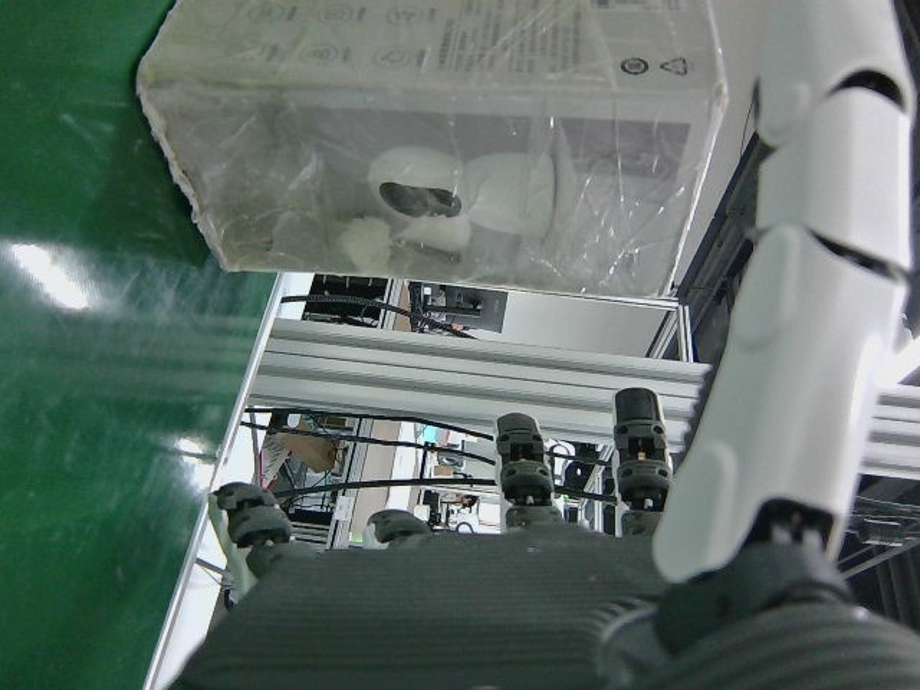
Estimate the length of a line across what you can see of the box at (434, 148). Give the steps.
Physical size ~ 14.9 cm
Opposite edges: (163, 148), (710, 148)
Size in the image = 710 - 163 = 547 px
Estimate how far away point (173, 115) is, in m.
0.180
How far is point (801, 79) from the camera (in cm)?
10.2
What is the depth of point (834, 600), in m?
0.072
